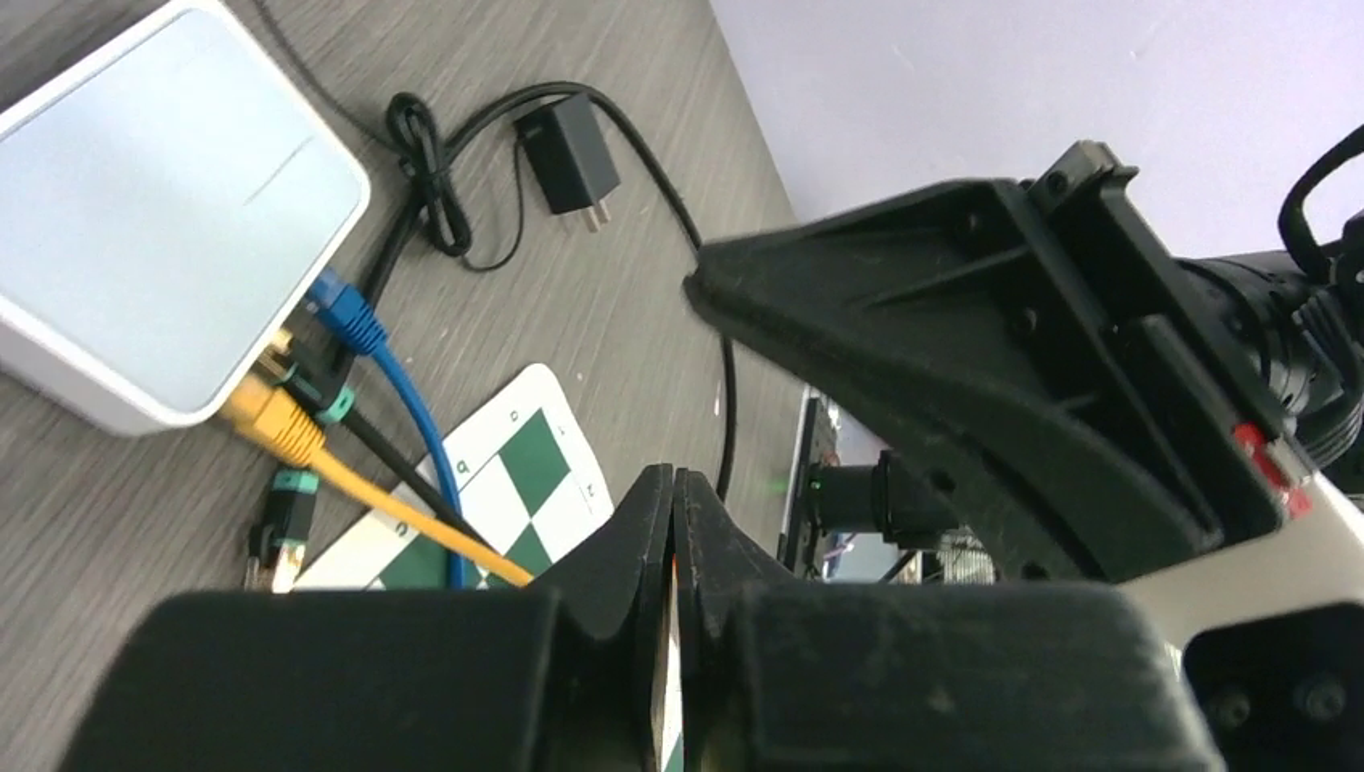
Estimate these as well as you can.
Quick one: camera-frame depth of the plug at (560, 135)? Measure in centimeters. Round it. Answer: approx. 32 centimeters
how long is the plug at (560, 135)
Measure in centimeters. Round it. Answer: approx. 6 centimeters
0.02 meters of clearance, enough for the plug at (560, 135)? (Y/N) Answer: N
